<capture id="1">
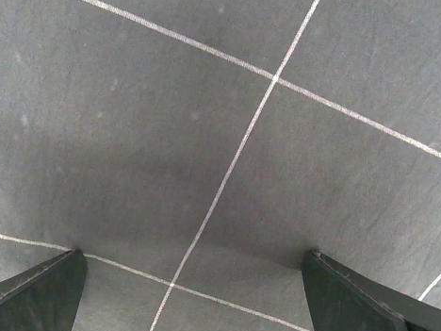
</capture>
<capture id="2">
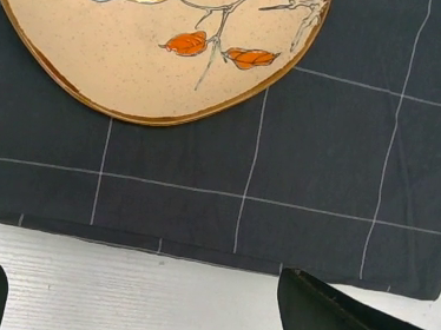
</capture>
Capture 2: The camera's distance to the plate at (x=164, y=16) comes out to 27.2 cm.
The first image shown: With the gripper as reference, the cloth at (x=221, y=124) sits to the right.
